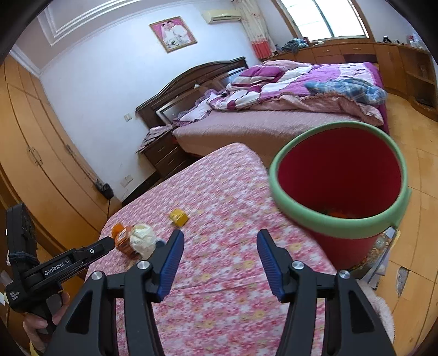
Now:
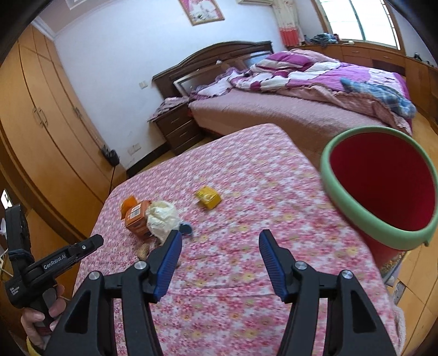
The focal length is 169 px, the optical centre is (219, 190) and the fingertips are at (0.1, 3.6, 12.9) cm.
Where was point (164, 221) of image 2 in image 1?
[142, 239]
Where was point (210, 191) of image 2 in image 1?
[178, 212]
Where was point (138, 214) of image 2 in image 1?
[124, 237]
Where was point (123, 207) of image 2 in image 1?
[113, 233]
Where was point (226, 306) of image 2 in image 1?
[190, 302]
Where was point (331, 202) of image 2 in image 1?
[276, 206]
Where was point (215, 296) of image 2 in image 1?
[182, 295]
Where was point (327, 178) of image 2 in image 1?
[272, 186]
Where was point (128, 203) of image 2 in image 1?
[116, 228]
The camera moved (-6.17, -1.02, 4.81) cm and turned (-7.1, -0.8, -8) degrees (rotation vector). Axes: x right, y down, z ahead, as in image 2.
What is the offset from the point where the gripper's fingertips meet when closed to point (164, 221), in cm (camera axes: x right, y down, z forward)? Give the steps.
In image 1: (142, 239)
Lens distortion: too large to triangulate
Depth ≈ 22.5 cm
Right of the camera ≈ -7.7 cm
Down from the camera ≈ 4.4 cm
Offset = (right, down, depth) − fingertips = (-7.7, 4.4, 22.5) − (0.1, 3.6, 12.9) = (-7.8, 0.8, 9.6) cm
Between the fingers? no
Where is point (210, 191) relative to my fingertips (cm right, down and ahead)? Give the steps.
In image 1: (178, 212)
Lens distortion: small
Without the rotation = (178, 212) rotated by (7.1, 0.8, 8) degrees = (180, 185)
Shift in x = 180 − 210 = -30 px
Pixels from centre = 180 − 219 = -39 px
Depth = (focal length × move right − pixels from centre × move ahead) / shift = (169 × (-6.17) − (-39) × 4.81) / (-30) = (-1042.73 − (-187.59)) / (-30) = -855.14 / (-30) = 28.5 cm
Right of the camera ≈ -1.6 cm
Down from the camera ≈ 0.3 cm
Offset = (right, down, depth) − fingertips = (-1.6, 0.3, 28.5) − (0.1, 3.6, 12.9) = (-1.7, -3.3, 15.6) cm
Between the fingers? no
